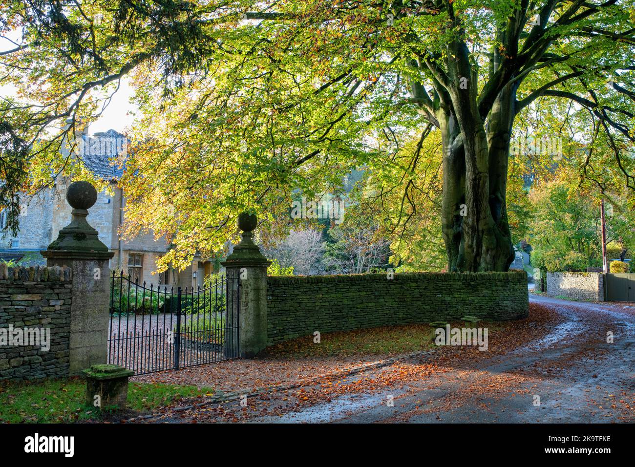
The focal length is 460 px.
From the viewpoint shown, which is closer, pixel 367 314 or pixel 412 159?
pixel 367 314

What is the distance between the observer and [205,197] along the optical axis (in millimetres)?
15305

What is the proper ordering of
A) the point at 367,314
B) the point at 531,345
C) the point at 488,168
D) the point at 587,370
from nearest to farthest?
the point at 587,370
the point at 531,345
the point at 367,314
the point at 488,168

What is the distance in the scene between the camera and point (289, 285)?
1236cm

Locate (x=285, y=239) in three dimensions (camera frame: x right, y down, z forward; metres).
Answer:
(-1.15, 0.22, 16.17)

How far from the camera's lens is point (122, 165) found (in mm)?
14336

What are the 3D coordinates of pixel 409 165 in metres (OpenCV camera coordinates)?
(4.39, -3.25, 21.78)

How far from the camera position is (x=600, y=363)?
9.77 m

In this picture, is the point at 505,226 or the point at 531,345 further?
the point at 505,226

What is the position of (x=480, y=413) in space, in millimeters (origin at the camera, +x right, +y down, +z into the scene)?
(2198, 2429, 6160)

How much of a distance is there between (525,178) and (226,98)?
908 inches

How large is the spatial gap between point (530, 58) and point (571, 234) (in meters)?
22.7

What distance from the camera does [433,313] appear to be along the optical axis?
16.0 metres

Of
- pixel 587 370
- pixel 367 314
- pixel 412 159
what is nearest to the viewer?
pixel 587 370

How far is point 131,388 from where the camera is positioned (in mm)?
7570

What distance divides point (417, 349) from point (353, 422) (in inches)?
237

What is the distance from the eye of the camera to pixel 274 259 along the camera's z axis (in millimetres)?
15352

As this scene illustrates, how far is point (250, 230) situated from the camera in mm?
11375

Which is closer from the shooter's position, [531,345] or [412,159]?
[531,345]

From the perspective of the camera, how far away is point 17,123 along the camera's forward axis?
10305mm

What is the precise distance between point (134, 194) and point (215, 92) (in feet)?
13.3

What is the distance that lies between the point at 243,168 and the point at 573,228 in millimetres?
30783

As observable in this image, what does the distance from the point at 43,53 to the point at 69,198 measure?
16.8ft
